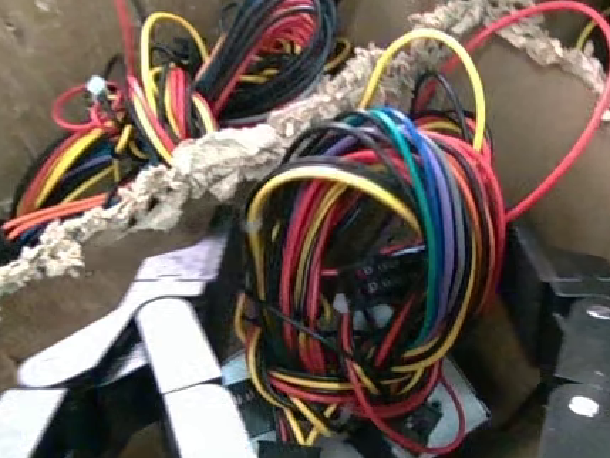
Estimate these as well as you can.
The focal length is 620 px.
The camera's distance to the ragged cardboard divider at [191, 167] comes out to 5.7 inches.
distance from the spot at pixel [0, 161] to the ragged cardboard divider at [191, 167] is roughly 4.5 inches
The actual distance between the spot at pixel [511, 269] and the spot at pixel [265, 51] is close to 3.5 inches.
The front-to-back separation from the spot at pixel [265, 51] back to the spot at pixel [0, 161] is 1.9 inches.
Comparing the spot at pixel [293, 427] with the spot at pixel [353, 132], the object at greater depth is the spot at pixel [293, 427].
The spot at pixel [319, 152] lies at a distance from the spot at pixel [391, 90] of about 1.2 inches.
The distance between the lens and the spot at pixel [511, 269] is 5.6 inches.
